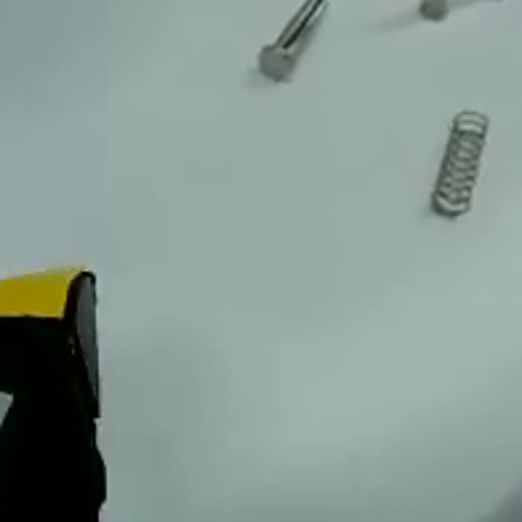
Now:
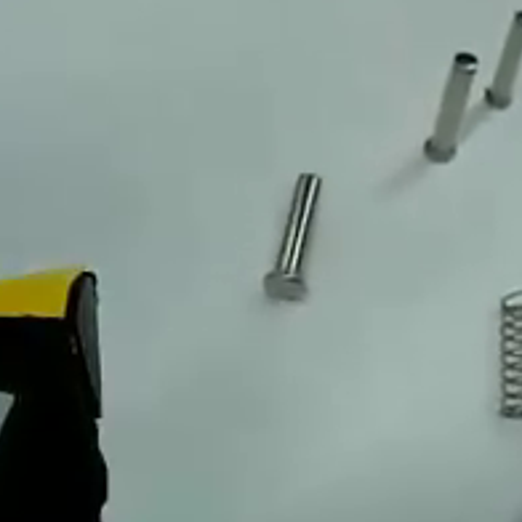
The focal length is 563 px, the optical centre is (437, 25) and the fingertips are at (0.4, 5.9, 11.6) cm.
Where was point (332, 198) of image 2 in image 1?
[333, 19]
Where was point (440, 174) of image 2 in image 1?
[429, 28]
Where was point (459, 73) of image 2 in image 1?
out of view
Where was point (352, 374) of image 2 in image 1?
[314, 141]
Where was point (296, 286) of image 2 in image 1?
[287, 65]
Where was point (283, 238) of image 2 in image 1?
[286, 27]
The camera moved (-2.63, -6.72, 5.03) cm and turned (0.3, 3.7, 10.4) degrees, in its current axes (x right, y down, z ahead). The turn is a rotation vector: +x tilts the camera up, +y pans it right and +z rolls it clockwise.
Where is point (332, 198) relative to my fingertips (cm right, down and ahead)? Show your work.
Match in image 1: (333, 19)
Lens distortion: small
With the camera's turn undone = (333, 19) rotated by (-0.3, -3.7, -10.4) degrees = (296, 44)
Parallax in y = 44 - 198 = -154 px
Pixels from centre = 44 - 25 = 19 px
Depth = (focal length * move down - pixels from centre * move ahead) / parallax = (563 * (-6.72) - 19 * 5.03) / (-154) = (-3783.36 - 95.57) / (-154) = -3878.93 / (-154) = 25.2 cm
Right of the camera: about -4.9 cm
Down from the camera: about 8.1 cm
Offset = (right, down, depth) - fingertips = (-4.9, 8.1, 25.2) - (0.4, 5.9, 11.6) = (-5.3, 2.2, 13.6) cm
Is that point where the fingertips would close? no
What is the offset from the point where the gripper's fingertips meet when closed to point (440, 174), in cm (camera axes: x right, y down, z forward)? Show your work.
Match in image 1: (429, 28)
Lens distortion: small
With the camera's turn undone = (429, 28) rotated by (-0.3, -3.7, -10.4) degrees = (394, 36)
Parallax in y = 36 - 174 = -138 px
Pixels from centre = 36 - 25 = 11 px
Depth = (focal length * move down - pixels from centre * move ahead) / parallax = (563 * (-6.72) - 11 * 5.03) / (-138) = (-3783.36 - 55.33) / (-138) = -3838.69 / (-138) = 27.8 cm
Right of the camera: about 0.2 cm
Down from the camera: about 7.5 cm
Offset = (right, down, depth) - fingertips = (0.2, 7.5, 27.8) - (0.4, 5.9, 11.6) = (-0.2, 1.6, 16.2) cm
Is that point where the fingertips would close? no
